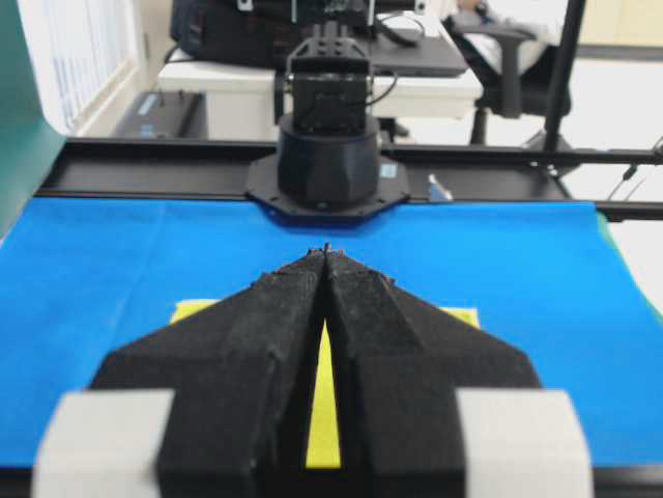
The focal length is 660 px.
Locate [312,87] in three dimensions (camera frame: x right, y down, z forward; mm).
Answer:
(-8, -175, 733)

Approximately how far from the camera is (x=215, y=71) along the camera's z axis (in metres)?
1.427

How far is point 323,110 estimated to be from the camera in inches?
29.61

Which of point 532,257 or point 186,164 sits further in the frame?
point 186,164

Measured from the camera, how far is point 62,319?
62.4 cm

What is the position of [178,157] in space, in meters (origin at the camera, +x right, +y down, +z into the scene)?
(-0.208, -0.129, 0.973)

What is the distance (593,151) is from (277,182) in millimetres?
480

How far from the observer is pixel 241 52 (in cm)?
143.3

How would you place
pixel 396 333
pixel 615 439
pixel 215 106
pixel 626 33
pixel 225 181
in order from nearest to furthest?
pixel 396 333 → pixel 615 439 → pixel 225 181 → pixel 215 106 → pixel 626 33

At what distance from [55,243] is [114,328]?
0.191 m

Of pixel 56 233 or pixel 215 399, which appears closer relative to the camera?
pixel 215 399

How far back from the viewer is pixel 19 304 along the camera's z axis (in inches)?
25.36

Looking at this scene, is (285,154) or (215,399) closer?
(215,399)

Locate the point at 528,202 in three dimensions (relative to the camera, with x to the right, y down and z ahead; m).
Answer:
(0.266, -0.053, 0.838)

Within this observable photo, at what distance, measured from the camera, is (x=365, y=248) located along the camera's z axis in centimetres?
74.6

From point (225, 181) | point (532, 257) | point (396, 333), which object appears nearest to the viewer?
point (396, 333)

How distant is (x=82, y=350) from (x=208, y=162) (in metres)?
0.433

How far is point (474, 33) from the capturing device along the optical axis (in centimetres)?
184.7

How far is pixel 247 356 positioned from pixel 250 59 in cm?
142.8

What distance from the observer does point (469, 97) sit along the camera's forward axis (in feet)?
4.419

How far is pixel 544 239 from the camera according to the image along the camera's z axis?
2.523 feet

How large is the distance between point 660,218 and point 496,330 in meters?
0.356

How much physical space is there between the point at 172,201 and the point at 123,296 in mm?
209
